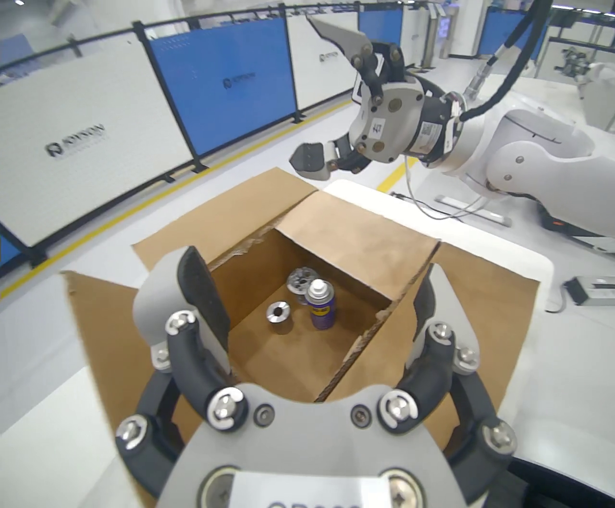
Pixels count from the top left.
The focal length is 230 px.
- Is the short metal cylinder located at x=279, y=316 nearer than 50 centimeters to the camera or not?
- yes
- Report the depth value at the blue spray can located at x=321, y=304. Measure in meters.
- It's about 0.341 meters away.
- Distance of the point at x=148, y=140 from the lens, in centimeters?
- Close to 189.4 centimeters.
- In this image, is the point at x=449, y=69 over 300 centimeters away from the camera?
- yes
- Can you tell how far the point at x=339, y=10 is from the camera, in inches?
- It's roughly 109.0 inches from the lens.
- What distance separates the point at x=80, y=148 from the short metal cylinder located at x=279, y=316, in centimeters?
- They're about 223.3 centimeters apart.
